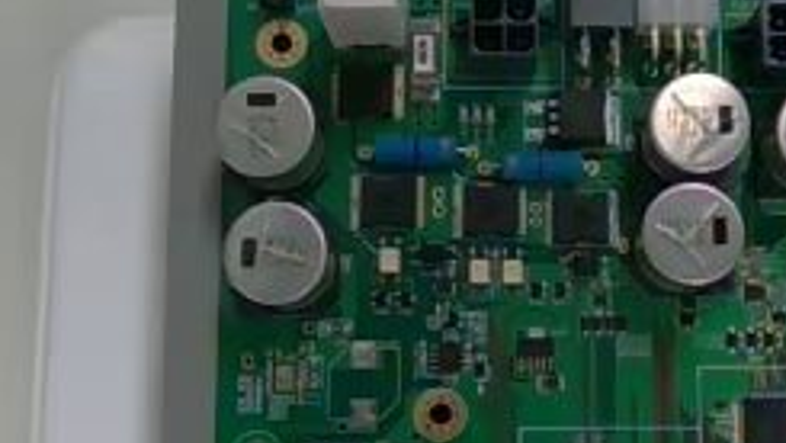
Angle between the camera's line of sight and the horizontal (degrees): 79
